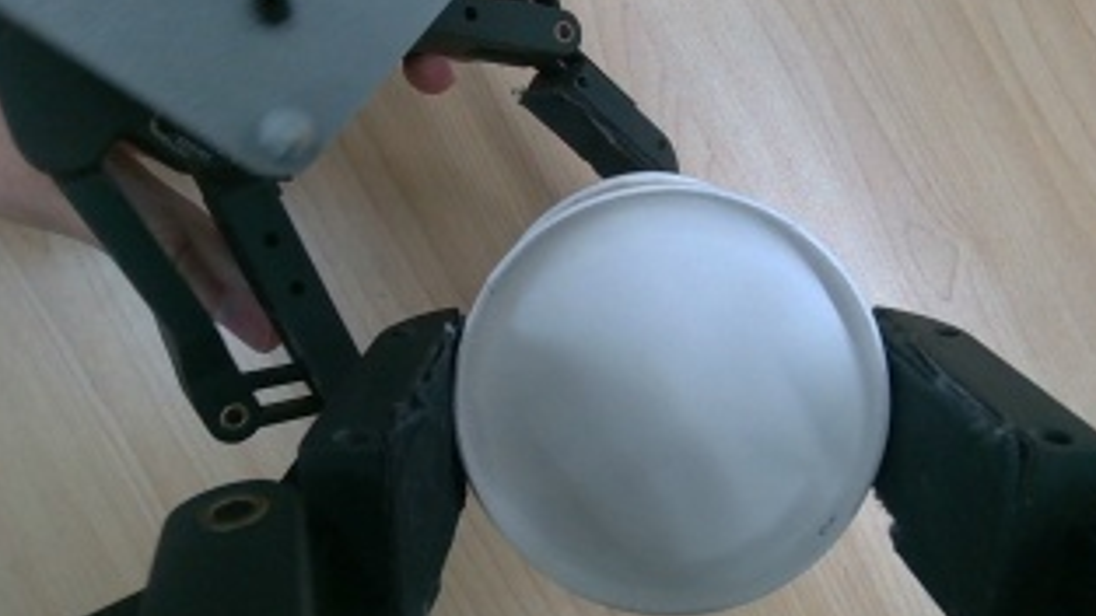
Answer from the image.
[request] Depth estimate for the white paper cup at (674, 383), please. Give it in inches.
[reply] Around 3.5in.
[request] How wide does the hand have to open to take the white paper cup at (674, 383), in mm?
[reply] Around 50mm.
